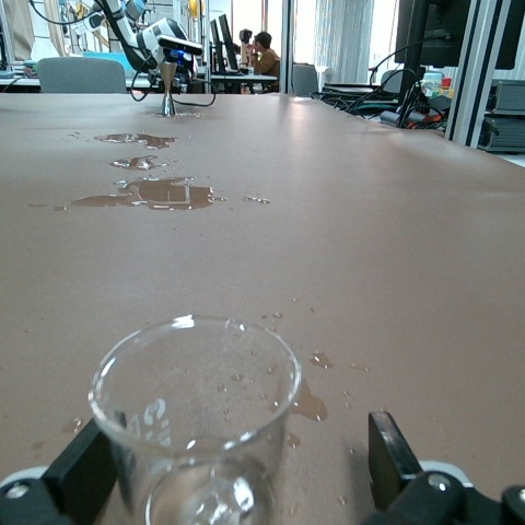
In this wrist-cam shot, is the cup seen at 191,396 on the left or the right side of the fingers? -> Left
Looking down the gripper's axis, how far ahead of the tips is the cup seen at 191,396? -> 0.007 m
